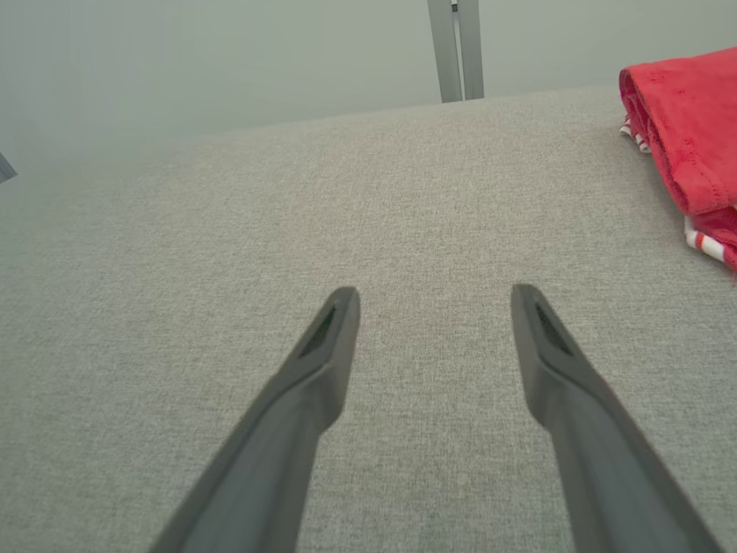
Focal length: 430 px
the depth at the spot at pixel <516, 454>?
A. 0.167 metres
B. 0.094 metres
A
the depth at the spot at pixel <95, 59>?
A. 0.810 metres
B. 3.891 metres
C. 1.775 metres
A
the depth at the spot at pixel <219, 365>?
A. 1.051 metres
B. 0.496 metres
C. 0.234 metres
C
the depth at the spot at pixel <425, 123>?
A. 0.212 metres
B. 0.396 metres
B
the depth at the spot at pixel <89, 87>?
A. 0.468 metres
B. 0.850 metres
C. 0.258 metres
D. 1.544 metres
B
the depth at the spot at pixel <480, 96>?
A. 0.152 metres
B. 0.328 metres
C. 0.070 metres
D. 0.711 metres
D
